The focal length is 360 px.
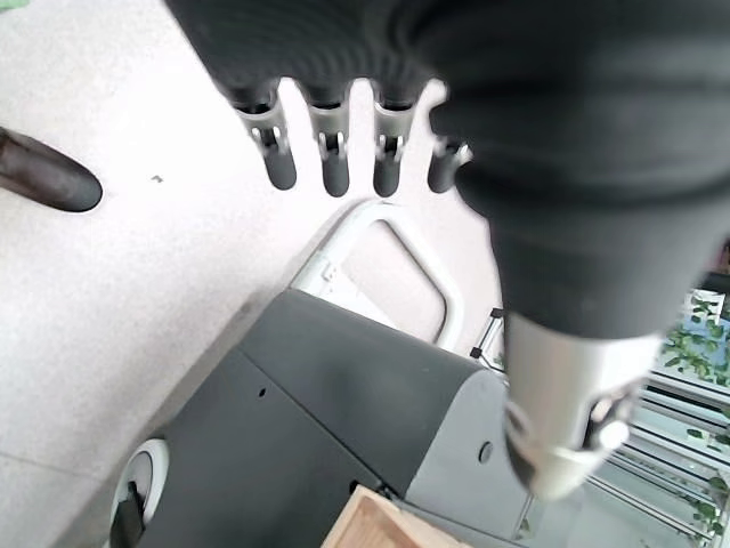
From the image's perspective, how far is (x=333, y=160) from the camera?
173 mm

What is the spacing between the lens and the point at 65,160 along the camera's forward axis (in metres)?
0.410

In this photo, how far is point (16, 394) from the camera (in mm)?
418

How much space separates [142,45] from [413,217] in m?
0.552

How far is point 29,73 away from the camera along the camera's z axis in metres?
0.389

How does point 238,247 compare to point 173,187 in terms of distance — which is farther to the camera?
point 238,247

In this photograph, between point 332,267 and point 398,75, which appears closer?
point 398,75

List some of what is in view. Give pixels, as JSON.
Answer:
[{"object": "dark shoe", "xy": [45, 176]}]

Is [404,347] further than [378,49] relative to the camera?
Yes

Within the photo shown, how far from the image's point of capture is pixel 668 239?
0.051m

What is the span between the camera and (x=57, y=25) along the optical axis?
39.6 cm

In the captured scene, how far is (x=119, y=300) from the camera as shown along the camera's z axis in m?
0.472

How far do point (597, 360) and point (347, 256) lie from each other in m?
0.659

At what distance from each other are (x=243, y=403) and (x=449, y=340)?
662mm

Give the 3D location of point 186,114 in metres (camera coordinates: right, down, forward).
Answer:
(-0.258, -0.249, 0.492)

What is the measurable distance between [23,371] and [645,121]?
0.594 metres

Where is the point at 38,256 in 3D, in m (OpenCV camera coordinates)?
(-0.393, -0.047, 0.417)

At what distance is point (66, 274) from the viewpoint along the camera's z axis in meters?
0.435
